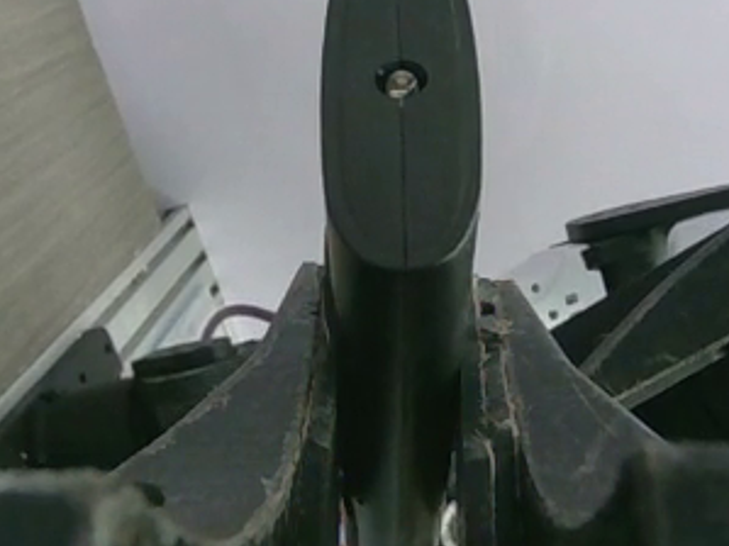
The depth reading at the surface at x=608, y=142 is 0.812 metres.
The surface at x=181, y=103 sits 0.840 metres from the camera.
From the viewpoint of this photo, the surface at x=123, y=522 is 0.037 metres away.
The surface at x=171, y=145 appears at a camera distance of 0.856 metres.
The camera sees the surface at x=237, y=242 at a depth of 0.887 metres.
